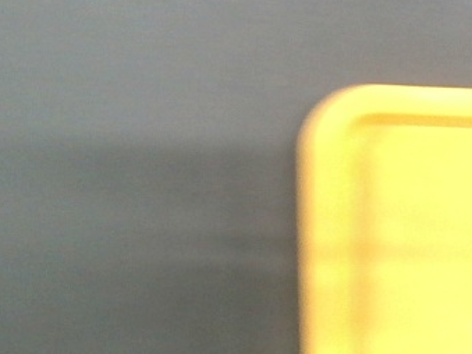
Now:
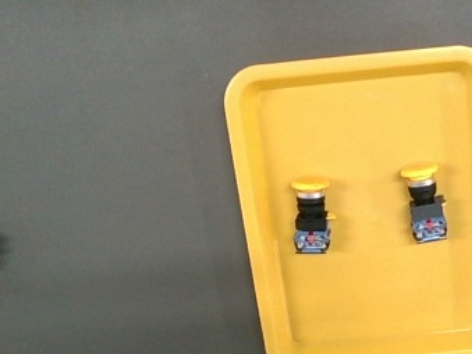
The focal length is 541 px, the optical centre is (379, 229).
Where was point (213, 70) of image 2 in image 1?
[290, 76]
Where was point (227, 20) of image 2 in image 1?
out of view
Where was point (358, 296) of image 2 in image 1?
out of view
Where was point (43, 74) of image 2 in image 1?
out of view
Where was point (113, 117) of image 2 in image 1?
[105, 130]
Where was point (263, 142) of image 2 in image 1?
[358, 210]
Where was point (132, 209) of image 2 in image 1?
[123, 281]
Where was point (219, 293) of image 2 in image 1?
out of view
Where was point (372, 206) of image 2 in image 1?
out of view
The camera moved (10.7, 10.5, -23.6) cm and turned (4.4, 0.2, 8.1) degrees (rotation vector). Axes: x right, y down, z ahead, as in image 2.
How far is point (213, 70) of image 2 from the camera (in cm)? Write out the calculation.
Same point in image 1: (290, 76)
Lens distortion: small
Without the rotation = (290, 76) rotated by (-4.4, -0.2, -8.1) degrees = (272, 134)
Parallax in y = 134 - 70 = 64 px
Pixels from centre = 134 - 229 = -95 px
Depth = (focal length * move down - pixels from centre * move ahead) / parallax = (541 * 10.5 - (-95) * (-23.6)) / 64 = (5680.5 - 2242) / 64 = 3438.5 / 64 = 53.7 cm
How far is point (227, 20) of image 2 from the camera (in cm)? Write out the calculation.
Same point in image 1: out of view, so can't triangulate
Estimated depth ≈ 53.3 cm
